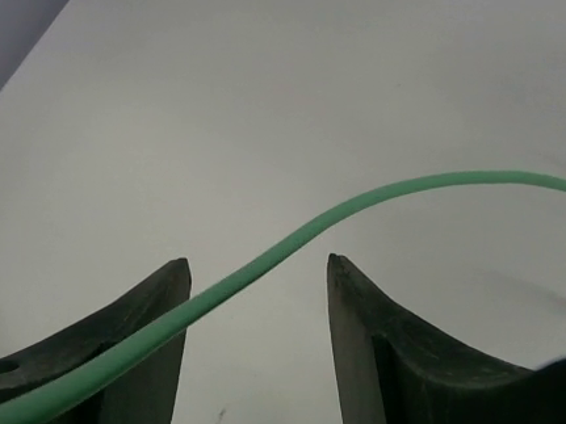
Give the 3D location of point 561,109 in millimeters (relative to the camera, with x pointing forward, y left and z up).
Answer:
(246, -133, 49)

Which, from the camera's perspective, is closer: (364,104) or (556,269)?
(556,269)

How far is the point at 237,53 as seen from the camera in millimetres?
375

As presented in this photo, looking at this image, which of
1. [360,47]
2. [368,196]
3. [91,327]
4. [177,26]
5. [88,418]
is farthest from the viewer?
[177,26]

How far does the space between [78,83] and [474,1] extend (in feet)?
1.115

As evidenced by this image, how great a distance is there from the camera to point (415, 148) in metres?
0.275

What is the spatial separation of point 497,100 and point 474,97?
0.012 m

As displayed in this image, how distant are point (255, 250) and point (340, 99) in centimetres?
10.4

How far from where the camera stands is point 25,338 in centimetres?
36.1

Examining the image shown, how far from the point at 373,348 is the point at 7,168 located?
0.464 meters

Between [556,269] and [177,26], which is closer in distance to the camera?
[556,269]

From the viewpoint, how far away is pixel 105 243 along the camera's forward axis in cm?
36.0

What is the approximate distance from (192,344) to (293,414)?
0.243ft

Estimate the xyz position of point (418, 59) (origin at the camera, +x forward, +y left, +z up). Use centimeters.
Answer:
(29.7, -7.8, 8.8)

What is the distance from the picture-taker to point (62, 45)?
50.5cm

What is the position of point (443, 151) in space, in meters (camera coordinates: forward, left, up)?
(0.267, -0.082, 0.031)

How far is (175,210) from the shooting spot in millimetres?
341

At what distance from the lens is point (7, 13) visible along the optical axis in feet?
1.855

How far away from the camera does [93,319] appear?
98mm

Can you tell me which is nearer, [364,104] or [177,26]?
[364,104]

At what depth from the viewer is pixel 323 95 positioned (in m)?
0.320

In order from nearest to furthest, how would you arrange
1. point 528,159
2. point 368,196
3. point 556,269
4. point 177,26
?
point 556,269, point 528,159, point 368,196, point 177,26

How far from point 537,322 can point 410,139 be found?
112mm
